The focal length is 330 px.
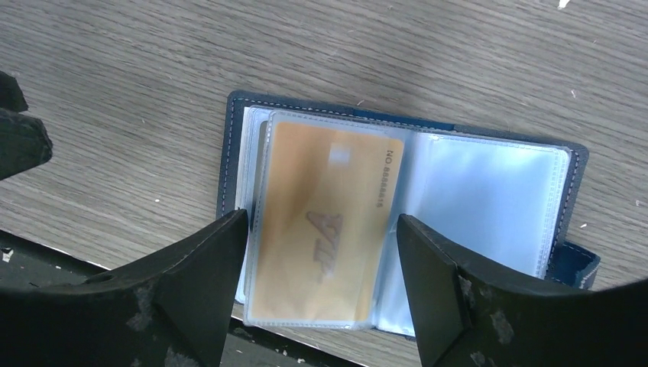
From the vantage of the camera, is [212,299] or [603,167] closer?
[212,299]

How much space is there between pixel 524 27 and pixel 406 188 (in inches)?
3.29

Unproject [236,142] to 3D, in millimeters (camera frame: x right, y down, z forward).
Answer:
(-42, -20, 154)

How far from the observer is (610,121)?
140 mm

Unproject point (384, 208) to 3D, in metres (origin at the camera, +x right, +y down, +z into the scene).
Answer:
(0.025, 0.010, 0.142)

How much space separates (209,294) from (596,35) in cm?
18.0

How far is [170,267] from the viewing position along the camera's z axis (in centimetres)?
8.4

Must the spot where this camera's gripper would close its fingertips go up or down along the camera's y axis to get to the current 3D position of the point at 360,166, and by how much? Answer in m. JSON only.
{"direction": "up", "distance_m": 0.025}

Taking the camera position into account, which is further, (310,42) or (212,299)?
(310,42)

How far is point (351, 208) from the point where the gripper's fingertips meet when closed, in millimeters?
17

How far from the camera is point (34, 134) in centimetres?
9.2

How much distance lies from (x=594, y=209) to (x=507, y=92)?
66 millimetres

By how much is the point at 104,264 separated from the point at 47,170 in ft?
0.183

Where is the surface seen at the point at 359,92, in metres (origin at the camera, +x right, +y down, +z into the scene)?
(0.015, -0.041, 0.147)

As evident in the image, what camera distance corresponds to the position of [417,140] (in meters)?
0.137

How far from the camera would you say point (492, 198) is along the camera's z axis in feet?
0.433

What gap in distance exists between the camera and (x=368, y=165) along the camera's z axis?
139 mm

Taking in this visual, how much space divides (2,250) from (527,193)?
0.257 m

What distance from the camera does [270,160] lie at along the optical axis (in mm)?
140

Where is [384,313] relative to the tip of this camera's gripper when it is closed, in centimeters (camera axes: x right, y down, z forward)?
(3.0, 4.3, 0.4)

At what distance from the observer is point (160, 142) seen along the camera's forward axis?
0.159m

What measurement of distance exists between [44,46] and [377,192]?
171 mm

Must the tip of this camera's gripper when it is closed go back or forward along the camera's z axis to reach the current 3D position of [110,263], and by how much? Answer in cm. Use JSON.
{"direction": "forward", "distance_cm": 2.4}

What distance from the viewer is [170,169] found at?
16.1cm

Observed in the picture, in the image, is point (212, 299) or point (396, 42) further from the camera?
point (396, 42)
